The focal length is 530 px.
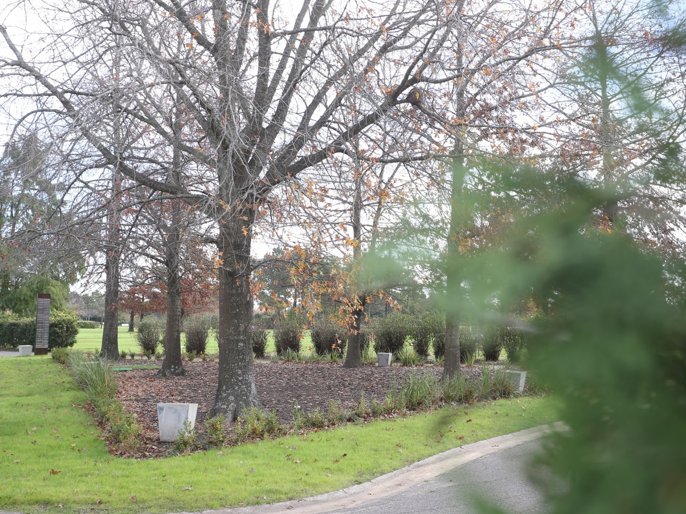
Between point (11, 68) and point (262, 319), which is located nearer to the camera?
point (11, 68)

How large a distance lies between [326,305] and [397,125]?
1158 cm

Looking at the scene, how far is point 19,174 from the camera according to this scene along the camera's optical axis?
786 centimetres

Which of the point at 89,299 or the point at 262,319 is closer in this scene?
the point at 89,299

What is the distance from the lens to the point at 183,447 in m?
8.17

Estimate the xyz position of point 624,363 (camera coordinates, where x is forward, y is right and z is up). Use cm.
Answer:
(46, 25, -9)

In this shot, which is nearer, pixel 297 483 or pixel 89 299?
pixel 297 483

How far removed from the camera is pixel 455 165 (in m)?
0.80

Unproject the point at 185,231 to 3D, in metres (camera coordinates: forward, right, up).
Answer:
(10.02, -2.97, 0.49)

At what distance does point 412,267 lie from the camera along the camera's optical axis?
0.81 m

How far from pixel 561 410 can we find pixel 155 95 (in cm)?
919

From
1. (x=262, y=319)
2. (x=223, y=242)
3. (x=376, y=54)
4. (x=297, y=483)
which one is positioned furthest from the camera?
(x=262, y=319)

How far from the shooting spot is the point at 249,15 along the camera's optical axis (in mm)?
8858

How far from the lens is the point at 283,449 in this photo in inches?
316

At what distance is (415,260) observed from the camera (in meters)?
0.79

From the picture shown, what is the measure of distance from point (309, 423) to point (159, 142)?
639 cm

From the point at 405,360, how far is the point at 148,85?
47.2 ft

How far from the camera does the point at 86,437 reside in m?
8.94

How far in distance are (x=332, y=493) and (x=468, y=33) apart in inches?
250

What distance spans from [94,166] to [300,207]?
4.01 m

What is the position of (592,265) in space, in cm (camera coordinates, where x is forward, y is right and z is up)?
(53, 25, -1)

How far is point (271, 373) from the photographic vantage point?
53.4ft

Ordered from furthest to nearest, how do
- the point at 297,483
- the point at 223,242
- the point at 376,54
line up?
1. the point at 223,242
2. the point at 376,54
3. the point at 297,483
